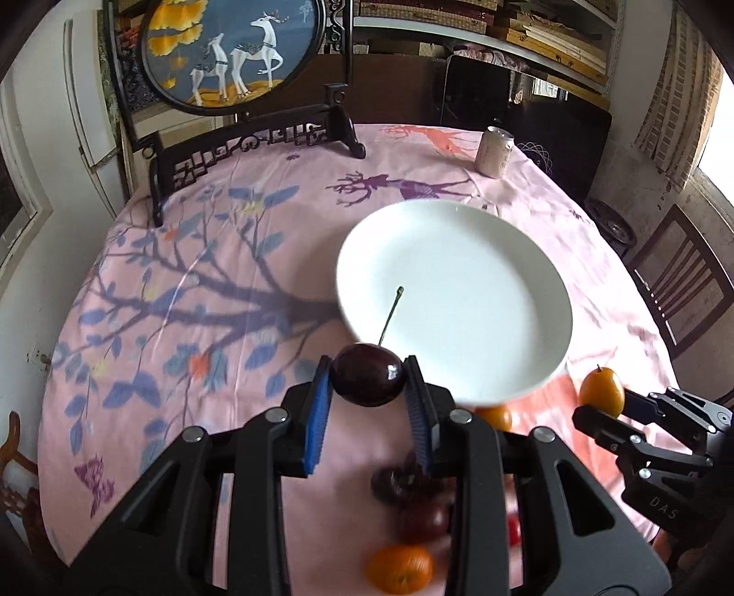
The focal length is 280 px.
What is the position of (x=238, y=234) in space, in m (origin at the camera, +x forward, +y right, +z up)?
(0.334, -0.167, 0.073)

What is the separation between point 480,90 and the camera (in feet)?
6.850

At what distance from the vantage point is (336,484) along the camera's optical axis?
0.176 m

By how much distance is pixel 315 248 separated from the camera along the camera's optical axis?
319 millimetres

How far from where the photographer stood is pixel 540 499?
0.042m

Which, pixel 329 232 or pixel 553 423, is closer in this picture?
pixel 553 423

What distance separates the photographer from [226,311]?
0.868ft

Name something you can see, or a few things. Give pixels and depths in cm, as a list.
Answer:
- dark cherry (369, 380): 10.6 cm

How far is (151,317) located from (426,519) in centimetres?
33.0

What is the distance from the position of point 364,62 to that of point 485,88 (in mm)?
1963

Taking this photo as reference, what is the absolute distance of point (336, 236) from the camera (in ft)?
1.084

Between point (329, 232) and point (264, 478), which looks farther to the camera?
point (329, 232)

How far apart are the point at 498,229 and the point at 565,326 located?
152 millimetres

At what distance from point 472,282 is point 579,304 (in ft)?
0.526

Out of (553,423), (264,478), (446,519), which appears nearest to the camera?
(264,478)

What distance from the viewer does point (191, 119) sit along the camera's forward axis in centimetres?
86.4

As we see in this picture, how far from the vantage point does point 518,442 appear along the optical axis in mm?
64

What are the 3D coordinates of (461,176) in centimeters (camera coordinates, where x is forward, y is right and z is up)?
(45.2, 16.8, 20.4)
